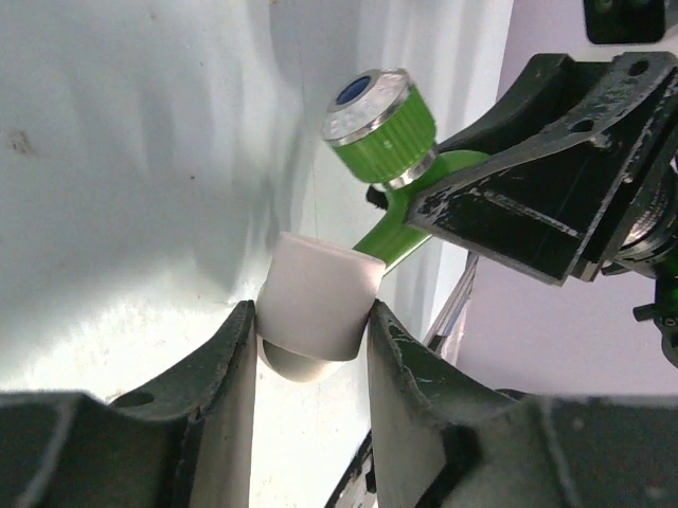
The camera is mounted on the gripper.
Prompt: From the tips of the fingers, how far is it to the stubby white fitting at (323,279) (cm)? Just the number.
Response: 2.7

